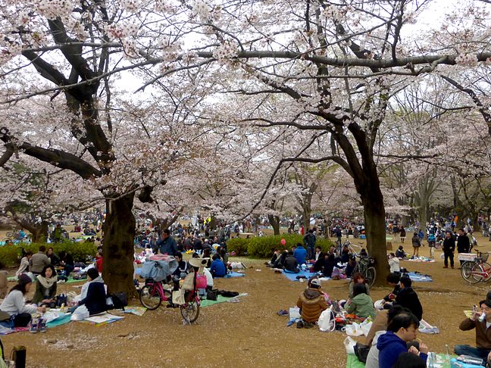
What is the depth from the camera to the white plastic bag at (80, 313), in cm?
804.7
